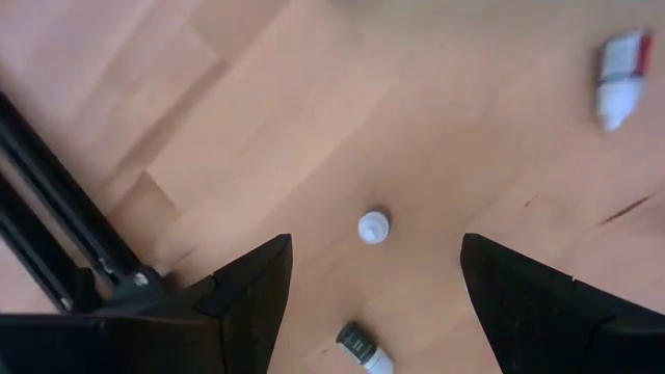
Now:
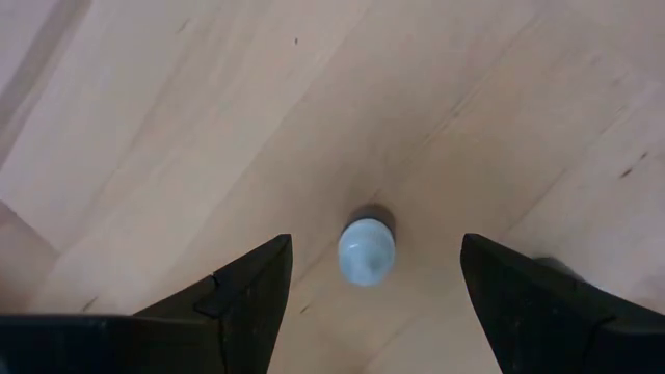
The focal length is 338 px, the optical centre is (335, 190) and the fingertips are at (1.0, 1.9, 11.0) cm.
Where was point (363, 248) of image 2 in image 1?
[371, 226]
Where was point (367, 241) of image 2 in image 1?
[374, 225]
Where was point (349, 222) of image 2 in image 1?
[365, 213]
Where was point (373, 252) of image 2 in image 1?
[376, 229]
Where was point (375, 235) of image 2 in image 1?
[379, 222]
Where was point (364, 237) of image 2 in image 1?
[372, 223]
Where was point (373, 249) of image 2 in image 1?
[376, 227]
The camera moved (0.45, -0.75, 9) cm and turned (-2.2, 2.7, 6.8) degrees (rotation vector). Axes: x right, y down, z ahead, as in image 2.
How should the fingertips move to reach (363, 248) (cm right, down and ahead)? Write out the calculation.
In image 1: (371, 226)
Lens distortion: small
Without the rotation = (371, 226) rotated by (2.2, -2.7, -6.8) degrees = (358, 209)
Parallax in y = 209 - 248 = -39 px
Pixels from centre = 209 - 190 = 19 px
Depth = (focal length * move down - pixels from centre * move ahead) / parallax = (338 * (-0.75) - 19 * 9) / (-39) = (-253.5 - 171) / (-39) = -424.5 / (-39) = 10.9 cm
Right of the camera = (x - centre x) * depth / focal length = (363 - 335) * 10.9 / 338 = 0.9 cm
Down from the camera = (y - centre y) * depth / focal length = (248 - 190) * 10.9 / 338 = 1.9 cm
Offset = (right, down, depth) - fingertips = (0.9, 1.9, 10.9) - (1.0, 1.9, 11.0) = (-0.1, 0.0, -0.1) cm
Between the fingers? yes
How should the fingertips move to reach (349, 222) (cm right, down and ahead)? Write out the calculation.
In image 1: (365, 213)
Lens distortion: small
Without the rotation = (365, 213) rotated by (2.2, -2.7, -6.8) degrees = (351, 197)
Parallax in y = 197 - 222 = -25 px
Pixels from centre = 197 - 190 = 7 px
Depth = (focal length * move down - pixels from centre * move ahead) / parallax = (338 * (-0.75) - 7 * 9) / (-25) = (-253.5 - 63) / (-25) = -316.5 / (-25) = 12.7 cm
Right of the camera = (x - centre x) * depth / focal length = (349 - 335) * 12.7 / 338 = 0.5 cm
Down from the camera = (y - centre y) * depth / focal length = (222 - 190) * 12.7 / 338 = 1.2 cm
Offset = (right, down, depth) - fingertips = (0.5, 1.2, 12.7) - (1.0, 1.9, 11.0) = (-0.5, -0.7, 1.7) cm
Between the fingers? no
